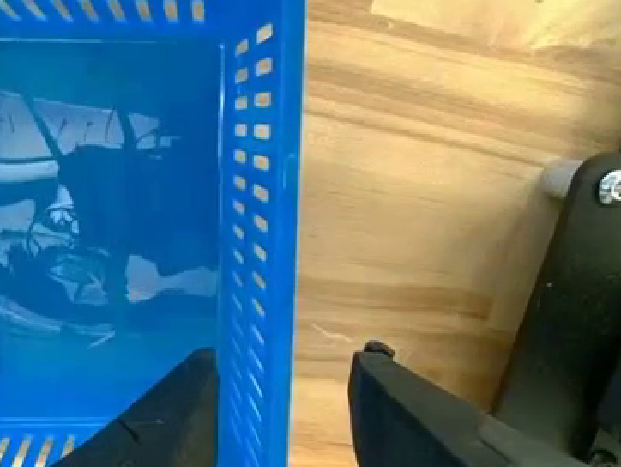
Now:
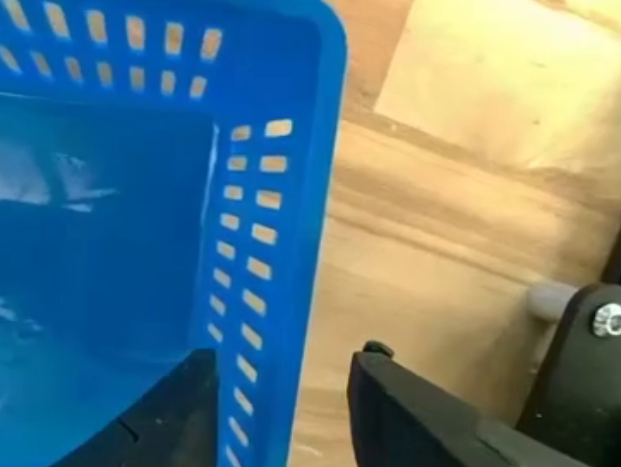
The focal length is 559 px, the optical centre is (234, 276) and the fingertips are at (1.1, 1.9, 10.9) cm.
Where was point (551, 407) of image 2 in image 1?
[561, 278]
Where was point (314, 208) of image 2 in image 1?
[293, 126]
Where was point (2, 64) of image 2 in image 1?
[29, 13]
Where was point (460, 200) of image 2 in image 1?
[465, 88]
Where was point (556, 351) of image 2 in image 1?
[563, 223]
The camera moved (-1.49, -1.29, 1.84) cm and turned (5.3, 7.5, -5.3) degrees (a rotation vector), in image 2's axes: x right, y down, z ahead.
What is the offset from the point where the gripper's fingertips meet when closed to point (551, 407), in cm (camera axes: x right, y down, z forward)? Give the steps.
In image 1: (561, 278)
Lens distortion: small
With the camera's turn undone = (561, 278) rotated by (-5.3, -7.5, 5.3) degrees = (467, 353)
Parallax in x = 467 − 551 = -84 px
Pixels from centre = 467 − 234 = 233 px
Depth = (focal length × move right − pixels from centre × move ahead) ÷ parallax = (559 × (-1.49) − 233 × 1.84) ÷ (-84) = (-832.91 − 428.72) ÷ (-84) = -1261.63 ÷ (-84) = 15.0 cm
Right of the camera = (x − centre x) × depth ÷ focal length = (551 − 234) × 15.0 ÷ 559 = 8.5 cm
Down from the camera = (y − centre y) × depth ÷ focal length = (407 − 276) × 15.0 ÷ 559 = 3.5 cm
From the fingertips = (right, down, depth) − fingertips = (8.5, 3.5, 15.0) − (1.1, 1.9, 10.9) = (7.4, 1.6, 4.1) cm
Would closing now pinch that exact spot? no
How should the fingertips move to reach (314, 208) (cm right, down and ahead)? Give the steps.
In image 1: (293, 126)
Lens distortion: small
With the camera's turn undone = (293, 126) rotated by (-5.3, -7.5, 5.3) degrees = (230, 184)
Parallax in x = 230 − 314 = -84 px
Pixels from centre = 230 − 234 = -4 px
Depth = (focal length × move right − pixels from centre × move ahead) ÷ parallax = (559 × (-1.49) − (-4) × 1.84) ÷ (-84) = (-832.91 − (-7.36)) ÷ (-84) = -825.55 ÷ (-84) = 9.8 cm
Right of the camera = (x − centre x) × depth ÷ focal length = (314 − 234) × 9.8 ÷ 559 = 1.4 cm
Down from the camera = (y − centre y) × depth ÷ focal length = (208 − 276) × 9.8 ÷ 559 = -1.2 cm
From the fingertips = (right, down, depth) − fingertips = (1.4, -1.2, 9.8) − (1.1, 1.9, 10.9) = (0.3, -3.1, -1.1) cm
Would closing now pinch that exact spot? no
